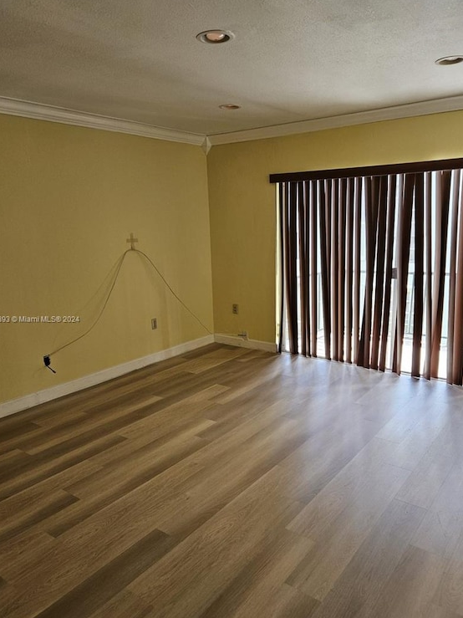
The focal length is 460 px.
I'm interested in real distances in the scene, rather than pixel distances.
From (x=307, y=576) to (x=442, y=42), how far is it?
8.68 feet

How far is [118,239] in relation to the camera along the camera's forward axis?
4.39 metres

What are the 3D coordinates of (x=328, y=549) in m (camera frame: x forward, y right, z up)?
(2.09, 0.45, -1.10)

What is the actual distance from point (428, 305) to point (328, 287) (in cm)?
98

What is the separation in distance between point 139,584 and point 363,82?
3.18m

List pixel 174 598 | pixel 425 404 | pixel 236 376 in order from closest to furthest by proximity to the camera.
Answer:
pixel 174 598 → pixel 425 404 → pixel 236 376

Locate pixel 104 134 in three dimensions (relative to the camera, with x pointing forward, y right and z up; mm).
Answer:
(4168, -1124, 1551)

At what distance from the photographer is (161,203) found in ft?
15.7

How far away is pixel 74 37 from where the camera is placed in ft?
7.30

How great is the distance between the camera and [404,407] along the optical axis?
11.6 feet

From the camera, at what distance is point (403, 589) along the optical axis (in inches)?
73.0

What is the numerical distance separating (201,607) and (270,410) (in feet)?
6.21

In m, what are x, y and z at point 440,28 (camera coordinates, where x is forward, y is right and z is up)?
(2.19, 0.98, 1.32)

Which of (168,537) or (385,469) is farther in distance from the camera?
(385,469)

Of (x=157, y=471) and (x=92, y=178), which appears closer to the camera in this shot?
(x=157, y=471)

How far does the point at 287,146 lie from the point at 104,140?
1771 mm

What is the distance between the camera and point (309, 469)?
275 cm

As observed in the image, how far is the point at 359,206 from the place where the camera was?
426 centimetres

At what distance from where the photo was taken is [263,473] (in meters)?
2.73

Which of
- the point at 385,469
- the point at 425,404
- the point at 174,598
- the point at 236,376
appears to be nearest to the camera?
the point at 174,598

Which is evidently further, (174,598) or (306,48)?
(306,48)

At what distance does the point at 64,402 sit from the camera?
155 inches

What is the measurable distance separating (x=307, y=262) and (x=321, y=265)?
167 mm
